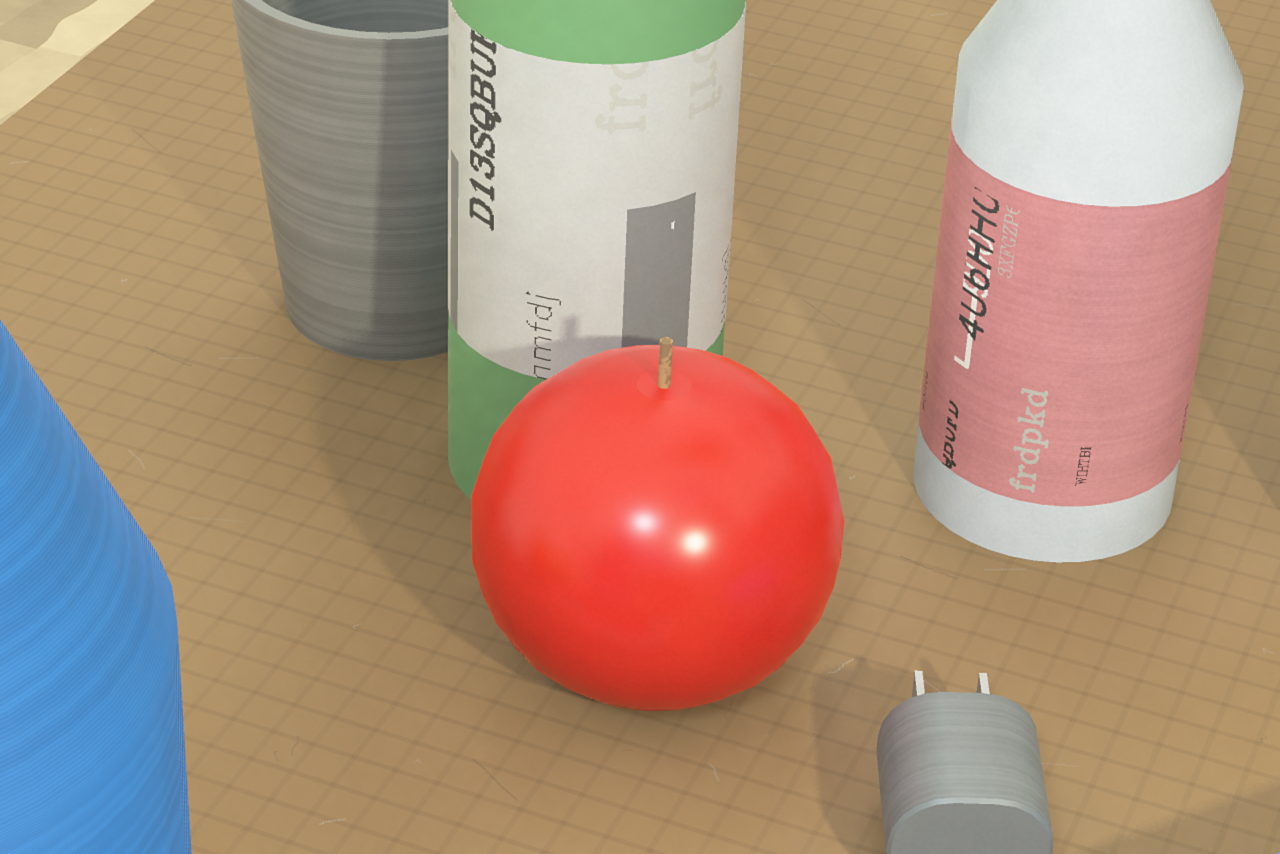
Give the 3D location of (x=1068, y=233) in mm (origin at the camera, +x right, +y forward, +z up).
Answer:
(86, 611, 39)

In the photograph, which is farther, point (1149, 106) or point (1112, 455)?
point (1112, 455)

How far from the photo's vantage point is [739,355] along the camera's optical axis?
718 mm

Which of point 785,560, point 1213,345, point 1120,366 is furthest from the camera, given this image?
point 1213,345

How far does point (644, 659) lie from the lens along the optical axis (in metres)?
0.577

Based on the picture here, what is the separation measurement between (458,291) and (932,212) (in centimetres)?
17.7

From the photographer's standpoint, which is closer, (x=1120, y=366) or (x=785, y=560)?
(x=785, y=560)

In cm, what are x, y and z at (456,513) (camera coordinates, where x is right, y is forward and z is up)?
(-4.0, 66.3, -1.9)

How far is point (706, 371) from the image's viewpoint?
0.592m

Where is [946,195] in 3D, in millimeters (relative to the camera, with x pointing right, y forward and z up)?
(64, 636, 48)

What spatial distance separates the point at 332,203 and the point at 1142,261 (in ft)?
0.604

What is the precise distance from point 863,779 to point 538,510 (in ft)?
0.279

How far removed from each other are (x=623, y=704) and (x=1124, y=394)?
127mm

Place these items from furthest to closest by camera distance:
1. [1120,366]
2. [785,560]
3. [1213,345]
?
[1213,345], [1120,366], [785,560]

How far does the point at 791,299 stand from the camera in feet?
2.426

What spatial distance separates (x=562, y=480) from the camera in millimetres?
575

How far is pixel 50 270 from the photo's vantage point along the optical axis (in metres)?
0.737

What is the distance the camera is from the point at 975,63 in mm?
614

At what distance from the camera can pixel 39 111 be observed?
801 mm

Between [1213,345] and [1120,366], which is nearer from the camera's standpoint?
[1120,366]

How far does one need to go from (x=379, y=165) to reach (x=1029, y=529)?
16.3 cm

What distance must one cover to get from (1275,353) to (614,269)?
0.628ft

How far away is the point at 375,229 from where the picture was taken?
68.5 centimetres
